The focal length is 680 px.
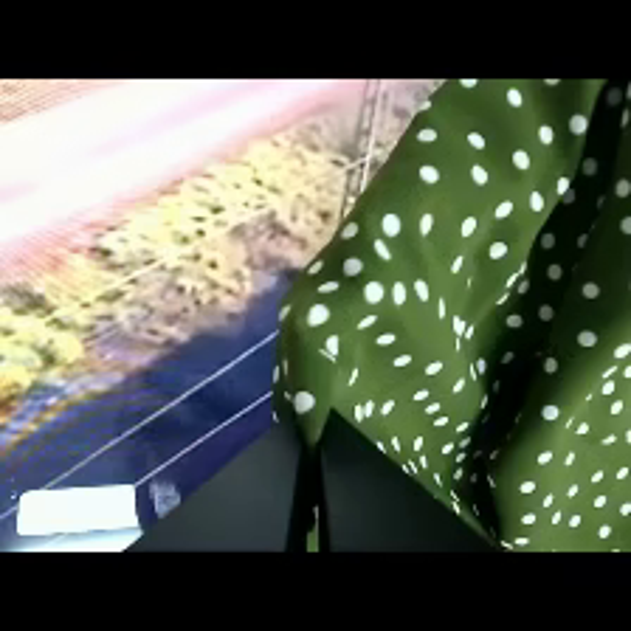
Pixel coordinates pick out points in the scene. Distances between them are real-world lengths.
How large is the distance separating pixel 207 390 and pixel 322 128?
3.29 inches

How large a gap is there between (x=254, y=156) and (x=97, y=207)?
0.146 feet

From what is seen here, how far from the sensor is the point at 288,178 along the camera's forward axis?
19.2cm

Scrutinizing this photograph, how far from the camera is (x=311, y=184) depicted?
0.195 m

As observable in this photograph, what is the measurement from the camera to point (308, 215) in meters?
0.198

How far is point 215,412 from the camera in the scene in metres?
0.207

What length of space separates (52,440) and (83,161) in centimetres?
7.8

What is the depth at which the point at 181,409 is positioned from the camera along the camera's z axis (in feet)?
0.664

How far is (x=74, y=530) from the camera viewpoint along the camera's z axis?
202 mm

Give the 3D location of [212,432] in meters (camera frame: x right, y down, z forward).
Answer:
(-0.025, 0.033, 0.209)

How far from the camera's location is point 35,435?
0.187 m

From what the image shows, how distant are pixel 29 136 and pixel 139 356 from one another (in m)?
0.065

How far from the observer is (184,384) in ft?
0.656

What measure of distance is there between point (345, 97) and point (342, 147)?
0.014 m

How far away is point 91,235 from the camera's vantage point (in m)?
0.175

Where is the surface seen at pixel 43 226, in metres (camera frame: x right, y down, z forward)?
(-0.063, -0.025, 0.170)

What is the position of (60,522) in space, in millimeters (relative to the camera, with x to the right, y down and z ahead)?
(-69, 58, 199)
